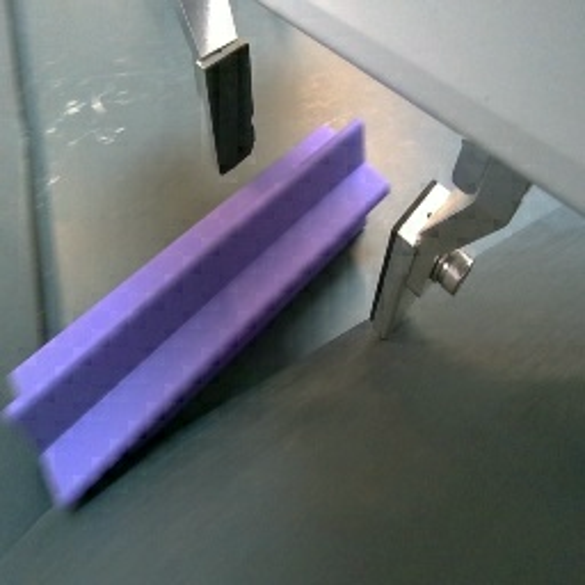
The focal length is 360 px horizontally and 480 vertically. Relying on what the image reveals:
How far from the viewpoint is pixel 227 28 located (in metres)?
0.157

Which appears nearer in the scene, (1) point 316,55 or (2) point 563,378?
(2) point 563,378

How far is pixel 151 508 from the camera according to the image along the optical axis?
0.095 metres

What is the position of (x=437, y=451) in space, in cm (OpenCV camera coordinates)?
(3.1, 2.4, 7.2)

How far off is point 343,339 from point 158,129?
0.150 meters

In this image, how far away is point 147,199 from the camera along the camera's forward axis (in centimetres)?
19.0

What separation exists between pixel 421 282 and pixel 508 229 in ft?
0.329

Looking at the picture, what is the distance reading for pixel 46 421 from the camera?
110 millimetres

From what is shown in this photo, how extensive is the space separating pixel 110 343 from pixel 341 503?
87 mm

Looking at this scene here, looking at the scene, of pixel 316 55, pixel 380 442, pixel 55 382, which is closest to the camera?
pixel 380 442

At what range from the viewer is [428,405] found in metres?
0.086

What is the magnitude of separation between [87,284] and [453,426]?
16.1cm

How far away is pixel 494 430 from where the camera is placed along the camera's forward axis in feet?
0.231

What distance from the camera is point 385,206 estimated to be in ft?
0.625

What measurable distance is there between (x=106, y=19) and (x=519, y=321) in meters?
0.304

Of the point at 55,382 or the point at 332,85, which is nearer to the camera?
the point at 55,382

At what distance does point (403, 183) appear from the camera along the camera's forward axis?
0.198 meters

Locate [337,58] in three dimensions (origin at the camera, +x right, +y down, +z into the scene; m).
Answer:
(0.036, -0.123, 0.248)

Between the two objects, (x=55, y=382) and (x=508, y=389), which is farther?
(x=55, y=382)

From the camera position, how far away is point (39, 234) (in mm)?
180

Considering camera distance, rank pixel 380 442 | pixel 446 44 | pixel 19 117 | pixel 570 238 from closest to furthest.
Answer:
1. pixel 446 44
2. pixel 380 442
3. pixel 570 238
4. pixel 19 117

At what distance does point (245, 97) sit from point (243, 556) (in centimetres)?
14.9

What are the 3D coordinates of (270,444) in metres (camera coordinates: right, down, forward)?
(-0.004, 0.032, 0.099)
